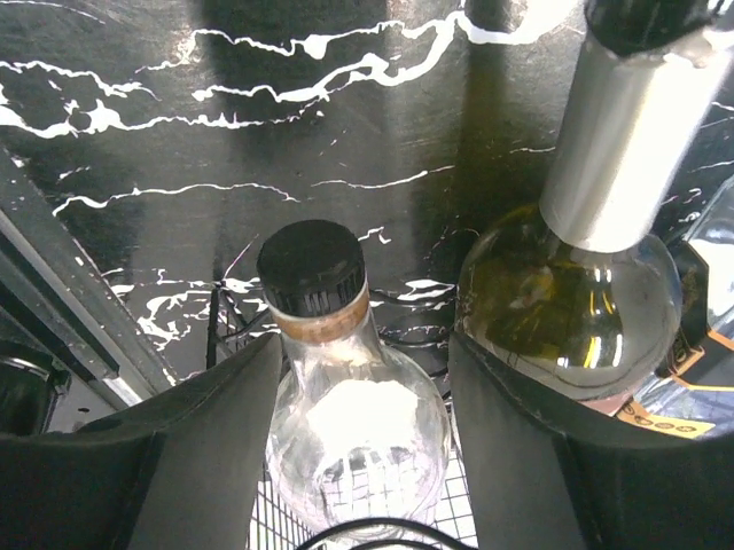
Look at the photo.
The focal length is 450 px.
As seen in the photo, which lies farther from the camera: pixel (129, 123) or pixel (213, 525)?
Pixel (129, 123).

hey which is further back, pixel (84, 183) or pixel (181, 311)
Pixel (181, 311).

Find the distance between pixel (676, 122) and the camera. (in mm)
Approx. 87mm.

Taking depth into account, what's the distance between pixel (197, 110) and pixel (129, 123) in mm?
Approx. 22mm.

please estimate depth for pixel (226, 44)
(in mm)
Approx. 128mm.

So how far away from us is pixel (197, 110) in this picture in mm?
Approx. 141mm.

